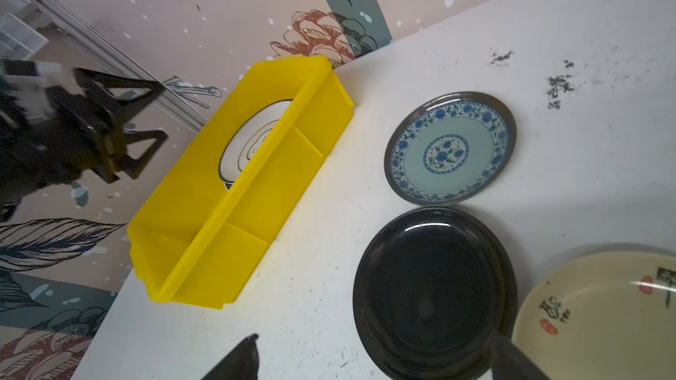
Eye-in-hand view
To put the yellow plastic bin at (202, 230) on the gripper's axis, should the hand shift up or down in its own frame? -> Down
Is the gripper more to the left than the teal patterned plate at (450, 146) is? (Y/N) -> Y
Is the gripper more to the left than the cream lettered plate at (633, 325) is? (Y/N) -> Y
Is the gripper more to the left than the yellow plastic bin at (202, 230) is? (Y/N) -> N
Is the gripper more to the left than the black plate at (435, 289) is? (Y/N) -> Y
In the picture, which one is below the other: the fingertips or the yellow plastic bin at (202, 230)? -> The fingertips
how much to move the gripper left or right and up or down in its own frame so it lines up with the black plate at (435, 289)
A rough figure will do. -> Right: 6 centimetres, then down: 9 centimetres
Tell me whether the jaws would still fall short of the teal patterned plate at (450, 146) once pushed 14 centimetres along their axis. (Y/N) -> Y
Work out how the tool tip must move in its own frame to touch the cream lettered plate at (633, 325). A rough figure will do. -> Right: 17 centimetres, then down: 6 centimetres, then forward: 6 centimetres
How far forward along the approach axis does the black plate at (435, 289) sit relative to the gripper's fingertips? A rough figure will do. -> About 13 centimetres
